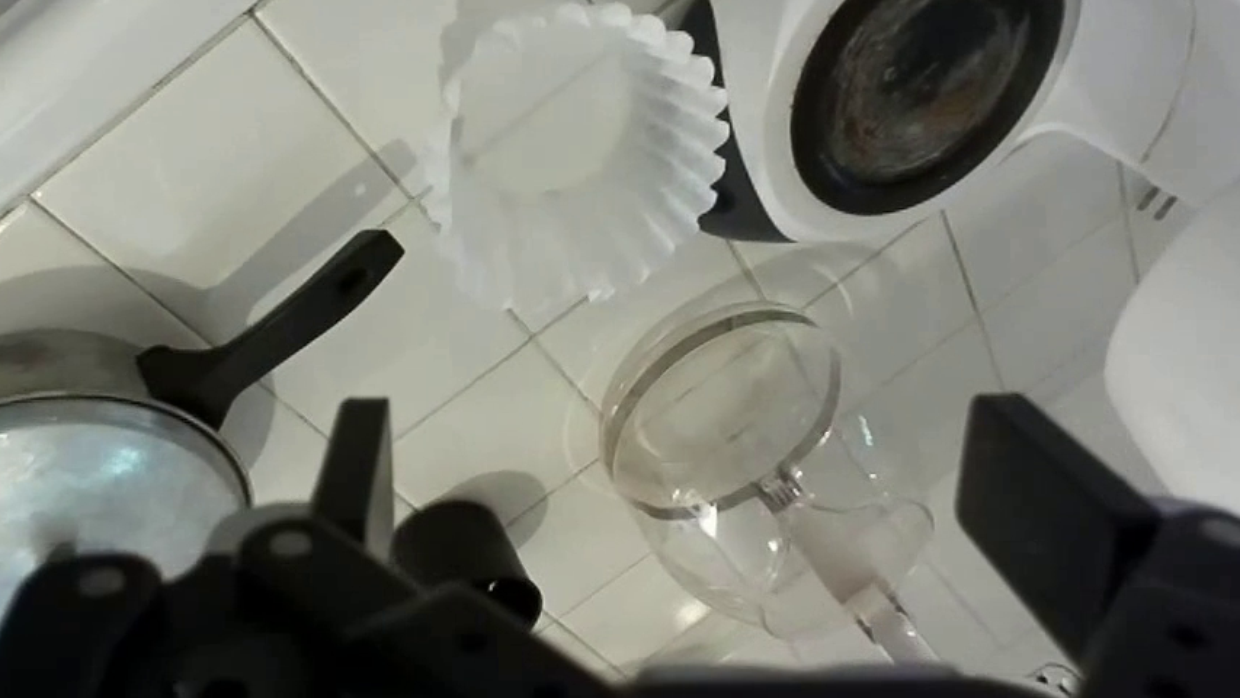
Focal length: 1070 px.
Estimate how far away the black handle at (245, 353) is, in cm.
42.7
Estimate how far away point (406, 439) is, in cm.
55.5
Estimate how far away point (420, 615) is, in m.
0.094
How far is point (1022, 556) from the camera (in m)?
0.142
